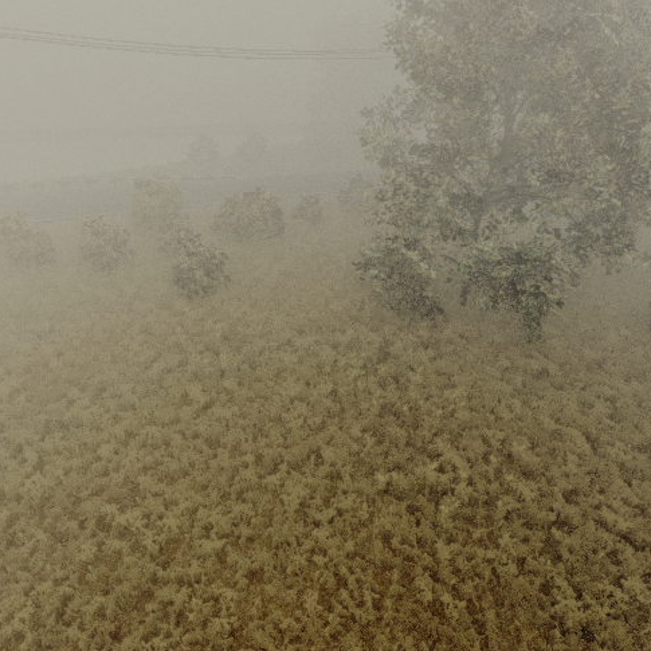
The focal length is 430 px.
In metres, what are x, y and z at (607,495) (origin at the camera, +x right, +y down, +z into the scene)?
(7.86, 4.73, 12.72)

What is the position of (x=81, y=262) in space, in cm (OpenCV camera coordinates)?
(-1374, -358, 2333)

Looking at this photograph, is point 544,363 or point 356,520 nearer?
point 356,520

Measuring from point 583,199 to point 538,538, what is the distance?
435 inches

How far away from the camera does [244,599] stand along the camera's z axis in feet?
32.9

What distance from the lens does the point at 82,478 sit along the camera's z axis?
11.7 metres

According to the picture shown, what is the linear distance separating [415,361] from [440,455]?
169 inches

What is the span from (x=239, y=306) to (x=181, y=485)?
9671 millimetres

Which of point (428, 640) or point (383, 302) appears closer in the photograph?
point (428, 640)

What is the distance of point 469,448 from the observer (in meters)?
14.1

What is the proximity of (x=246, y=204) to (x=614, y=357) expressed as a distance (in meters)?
20.8

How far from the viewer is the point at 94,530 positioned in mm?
10984

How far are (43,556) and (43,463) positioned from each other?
3.26 metres

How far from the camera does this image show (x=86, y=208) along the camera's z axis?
30808 millimetres

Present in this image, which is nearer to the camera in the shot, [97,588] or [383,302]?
[97,588]

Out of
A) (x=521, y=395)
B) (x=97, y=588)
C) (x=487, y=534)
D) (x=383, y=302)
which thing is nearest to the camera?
(x=97, y=588)

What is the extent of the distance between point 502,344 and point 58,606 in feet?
54.9

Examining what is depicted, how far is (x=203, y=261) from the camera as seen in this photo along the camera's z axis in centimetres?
2013

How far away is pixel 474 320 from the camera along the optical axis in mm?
20171

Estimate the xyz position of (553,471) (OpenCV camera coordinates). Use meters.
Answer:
(6.66, 4.25, 13.22)

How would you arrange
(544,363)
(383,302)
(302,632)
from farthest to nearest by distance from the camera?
(383,302)
(544,363)
(302,632)

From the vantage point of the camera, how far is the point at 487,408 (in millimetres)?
15436

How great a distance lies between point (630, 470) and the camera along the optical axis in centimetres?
1364
